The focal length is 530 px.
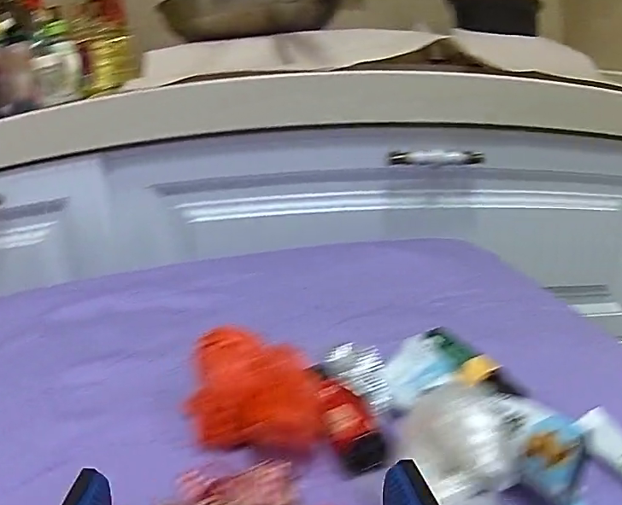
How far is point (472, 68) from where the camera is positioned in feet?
2.112

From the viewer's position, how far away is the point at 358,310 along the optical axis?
383mm

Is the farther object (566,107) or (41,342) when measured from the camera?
(566,107)

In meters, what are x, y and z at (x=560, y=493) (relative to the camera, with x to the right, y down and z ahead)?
(0.103, 0.090, 0.176)

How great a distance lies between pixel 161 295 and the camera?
43.3cm

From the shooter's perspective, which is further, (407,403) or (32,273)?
(32,273)

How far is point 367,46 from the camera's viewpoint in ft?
2.141

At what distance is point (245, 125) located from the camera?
1.916 ft

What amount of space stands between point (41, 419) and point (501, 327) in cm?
30.7

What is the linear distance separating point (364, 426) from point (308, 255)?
0.291m

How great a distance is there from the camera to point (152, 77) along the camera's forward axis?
69.7 cm

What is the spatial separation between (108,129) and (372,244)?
1.075ft

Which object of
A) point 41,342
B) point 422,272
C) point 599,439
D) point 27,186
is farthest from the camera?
point 27,186

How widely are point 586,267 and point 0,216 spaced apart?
80.9 centimetres

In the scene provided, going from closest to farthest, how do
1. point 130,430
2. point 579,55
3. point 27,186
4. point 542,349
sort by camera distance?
point 130,430 → point 542,349 → point 27,186 → point 579,55

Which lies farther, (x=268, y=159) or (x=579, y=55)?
(x=579, y=55)

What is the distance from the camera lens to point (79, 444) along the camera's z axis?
242 millimetres

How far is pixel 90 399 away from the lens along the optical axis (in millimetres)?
284

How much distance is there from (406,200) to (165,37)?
2.412ft

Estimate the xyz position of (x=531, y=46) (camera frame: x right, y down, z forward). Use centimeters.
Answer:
(36.2, -34.7, 75.9)

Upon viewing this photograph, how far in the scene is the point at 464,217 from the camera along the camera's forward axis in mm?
655

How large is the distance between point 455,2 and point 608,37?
1.280ft

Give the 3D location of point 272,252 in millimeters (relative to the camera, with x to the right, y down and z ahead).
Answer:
(-38, 0, 518)
